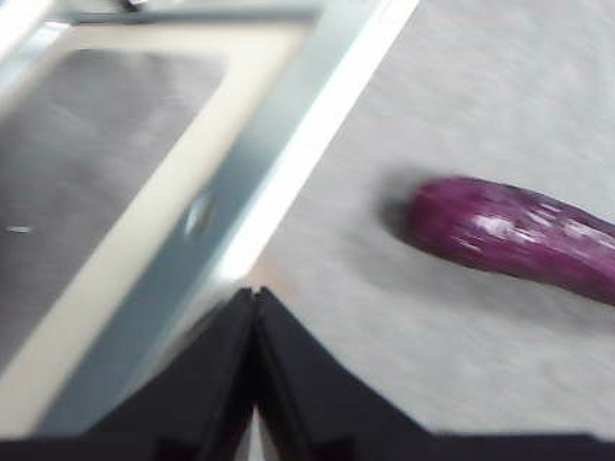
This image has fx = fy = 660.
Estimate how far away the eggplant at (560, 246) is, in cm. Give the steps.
Actual size ≈ 3.6 cm
Edge pixels: (549, 284), (572, 206)
Size in pixels = √((572 − 549)² + (284 − 206)²) = 81 px
Distance = focal length × actual size ÷ size in pixels = 660 × 3.6 ÷ 81 = 29.3 cm
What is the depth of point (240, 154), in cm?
14.5
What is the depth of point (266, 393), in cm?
10.6
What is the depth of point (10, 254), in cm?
27.4
